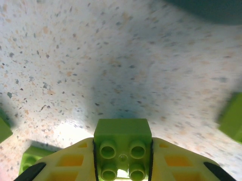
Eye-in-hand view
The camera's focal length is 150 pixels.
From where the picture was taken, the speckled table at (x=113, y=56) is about 4.0 inches away.
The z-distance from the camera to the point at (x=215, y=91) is 4.3 inches.
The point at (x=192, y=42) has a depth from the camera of 4.0 inches.
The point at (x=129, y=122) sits 3.8 inches from the camera.
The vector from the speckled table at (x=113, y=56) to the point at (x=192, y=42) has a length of 2.2 inches.
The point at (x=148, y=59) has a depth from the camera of 4.0 inches.
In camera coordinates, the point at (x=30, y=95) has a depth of 4.2 inches.
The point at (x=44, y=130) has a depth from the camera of 4.4 inches.
